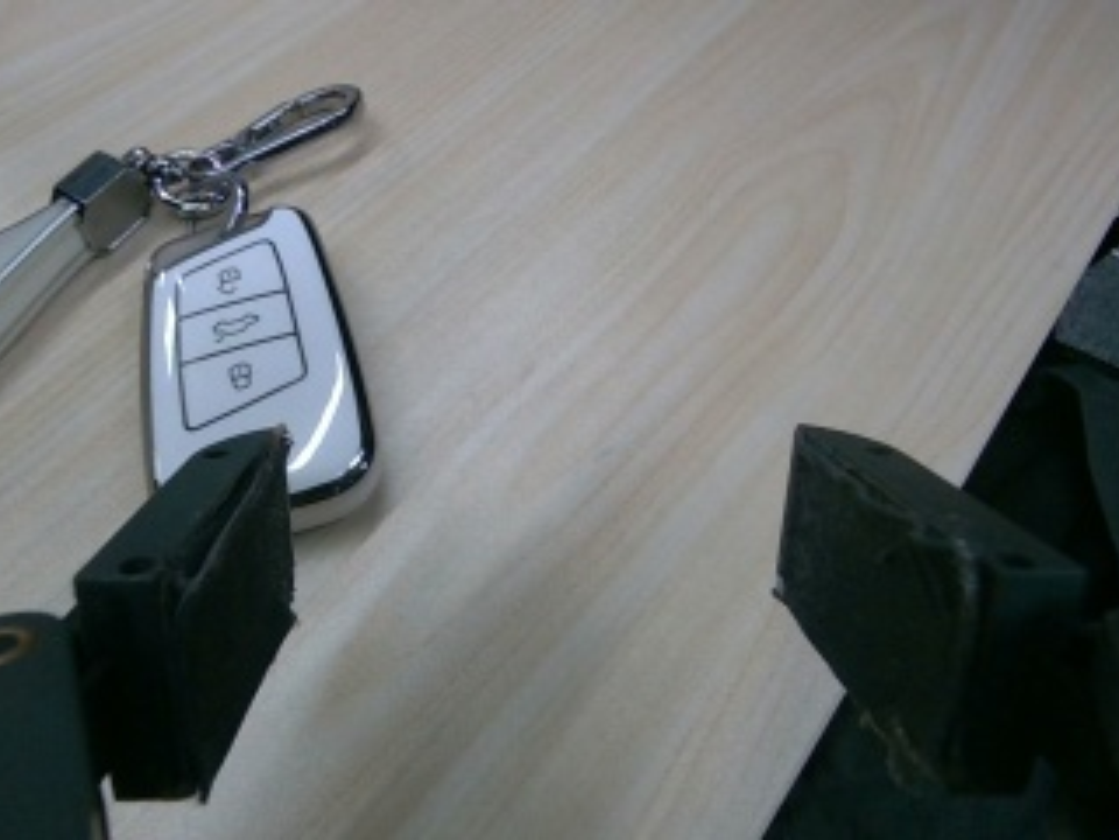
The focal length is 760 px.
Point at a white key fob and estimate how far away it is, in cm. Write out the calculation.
Pixel: (250, 355)
Edges: (149, 403), (349, 353)
Span in the image = √((349 - 149)² + (403 - 353)²) = 206 px
Actual span ≈ 3.7 cm
Depth = focal length · actual span / span in the image = 760 · 3.7 / 206 = 13.7 cm
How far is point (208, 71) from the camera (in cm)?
19.5
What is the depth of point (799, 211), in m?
0.18
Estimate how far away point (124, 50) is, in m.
0.20
